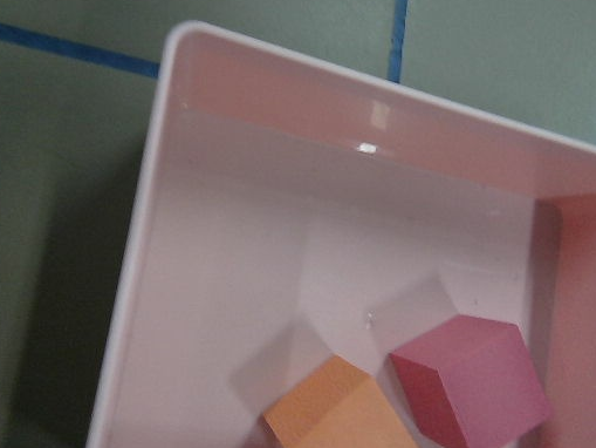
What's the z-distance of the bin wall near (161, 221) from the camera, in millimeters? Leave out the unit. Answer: 335
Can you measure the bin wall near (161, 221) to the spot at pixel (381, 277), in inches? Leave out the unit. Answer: 6.0
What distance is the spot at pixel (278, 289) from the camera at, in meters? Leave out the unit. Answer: 0.355
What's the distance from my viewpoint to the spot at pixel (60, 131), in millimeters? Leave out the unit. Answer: 322
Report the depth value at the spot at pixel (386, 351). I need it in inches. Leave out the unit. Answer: 14.7
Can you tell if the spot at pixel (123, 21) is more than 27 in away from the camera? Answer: Nope
